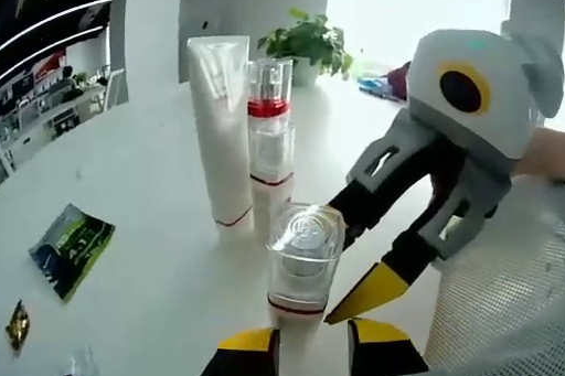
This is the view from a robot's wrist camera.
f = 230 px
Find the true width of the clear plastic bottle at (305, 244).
2.9 cm
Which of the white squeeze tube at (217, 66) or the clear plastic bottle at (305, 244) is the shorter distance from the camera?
The clear plastic bottle
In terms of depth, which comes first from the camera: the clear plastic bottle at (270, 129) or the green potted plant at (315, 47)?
The clear plastic bottle
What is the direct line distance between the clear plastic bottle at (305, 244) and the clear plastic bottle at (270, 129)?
9.9 cm
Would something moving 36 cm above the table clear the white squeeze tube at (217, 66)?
Yes
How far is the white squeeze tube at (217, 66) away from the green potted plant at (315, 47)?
83.8 cm
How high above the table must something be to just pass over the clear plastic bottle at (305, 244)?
11.7 cm
